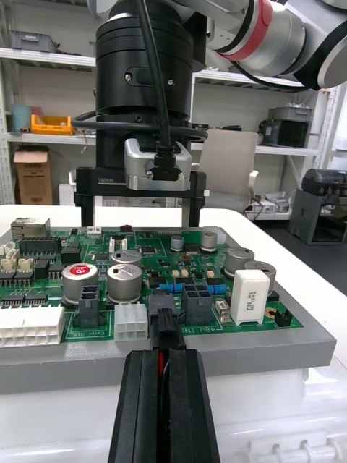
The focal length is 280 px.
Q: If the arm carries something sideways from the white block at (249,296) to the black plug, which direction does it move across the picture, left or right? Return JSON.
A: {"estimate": "left"}
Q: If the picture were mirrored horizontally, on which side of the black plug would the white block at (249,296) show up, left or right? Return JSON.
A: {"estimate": "left"}
